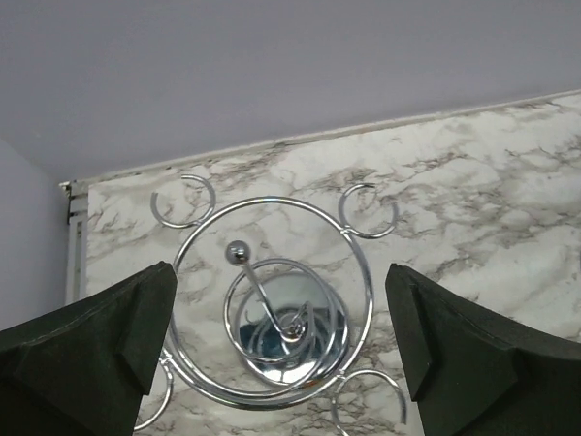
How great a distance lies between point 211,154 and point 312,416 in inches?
15.77

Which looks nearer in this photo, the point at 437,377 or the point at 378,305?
the point at 437,377

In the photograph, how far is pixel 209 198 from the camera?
570 mm

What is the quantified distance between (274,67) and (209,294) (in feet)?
1.009

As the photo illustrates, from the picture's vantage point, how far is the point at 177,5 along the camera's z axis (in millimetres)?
394

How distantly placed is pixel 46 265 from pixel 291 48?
1.461 feet

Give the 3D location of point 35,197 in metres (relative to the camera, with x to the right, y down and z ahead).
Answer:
(-0.364, -0.030, 0.544)

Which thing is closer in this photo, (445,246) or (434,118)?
(445,246)

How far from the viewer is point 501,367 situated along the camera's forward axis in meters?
0.064

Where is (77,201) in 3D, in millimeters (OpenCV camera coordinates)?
(-329, -26, 589)

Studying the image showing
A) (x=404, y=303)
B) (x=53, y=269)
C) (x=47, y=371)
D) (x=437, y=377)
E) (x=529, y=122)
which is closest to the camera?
(x=47, y=371)

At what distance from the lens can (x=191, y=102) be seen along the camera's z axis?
0.516m

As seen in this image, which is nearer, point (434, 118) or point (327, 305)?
point (327, 305)

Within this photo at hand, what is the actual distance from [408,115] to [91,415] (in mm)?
619

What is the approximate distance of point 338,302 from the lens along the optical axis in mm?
481

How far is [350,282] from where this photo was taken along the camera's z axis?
0.505 metres

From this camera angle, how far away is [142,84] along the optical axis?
0.474 m

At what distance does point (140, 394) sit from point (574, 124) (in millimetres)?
724

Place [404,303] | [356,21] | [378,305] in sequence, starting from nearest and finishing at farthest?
[404,303], [356,21], [378,305]

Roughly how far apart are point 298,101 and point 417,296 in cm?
48.1

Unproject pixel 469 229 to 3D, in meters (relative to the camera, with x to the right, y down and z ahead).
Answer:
(0.253, 0.016, 0.529)

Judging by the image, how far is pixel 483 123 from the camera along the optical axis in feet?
1.987

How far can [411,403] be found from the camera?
1.438 ft
